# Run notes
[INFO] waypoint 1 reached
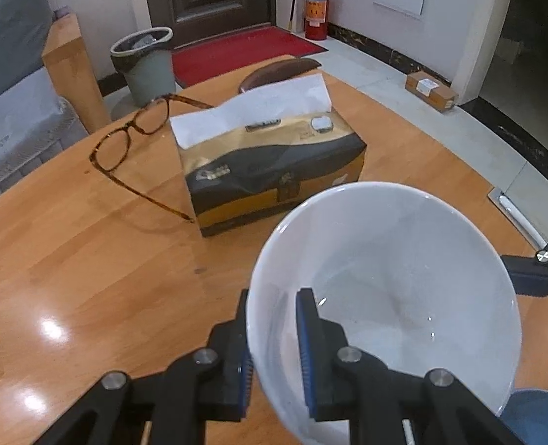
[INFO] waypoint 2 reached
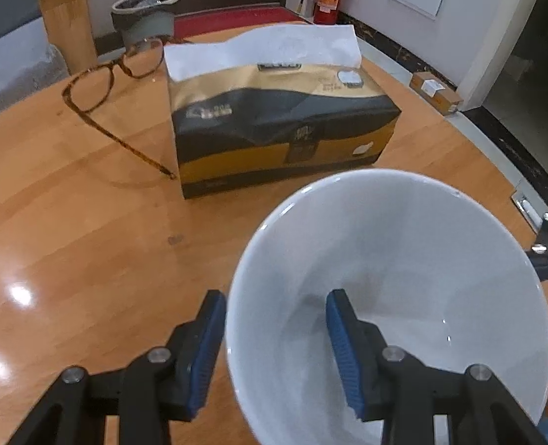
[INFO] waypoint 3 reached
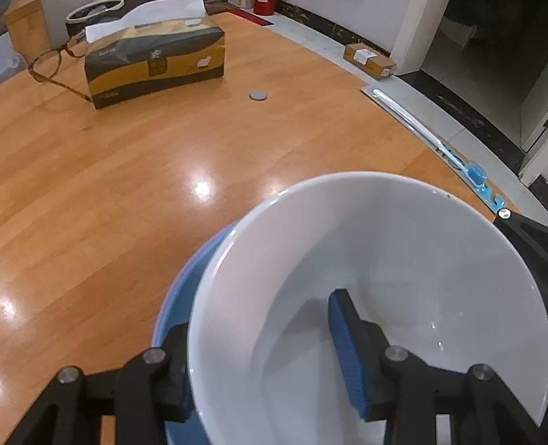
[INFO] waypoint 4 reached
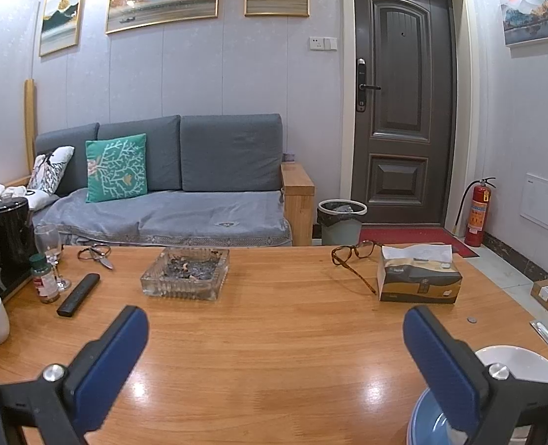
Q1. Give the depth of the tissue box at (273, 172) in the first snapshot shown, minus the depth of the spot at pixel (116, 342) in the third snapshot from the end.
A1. 86 millimetres

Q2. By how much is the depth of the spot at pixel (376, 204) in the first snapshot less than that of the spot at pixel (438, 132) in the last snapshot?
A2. 1827 millimetres

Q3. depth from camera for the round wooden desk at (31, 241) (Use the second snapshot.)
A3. Approx. 167 millimetres

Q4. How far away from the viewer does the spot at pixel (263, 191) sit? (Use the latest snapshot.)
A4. Approx. 1720 millimetres

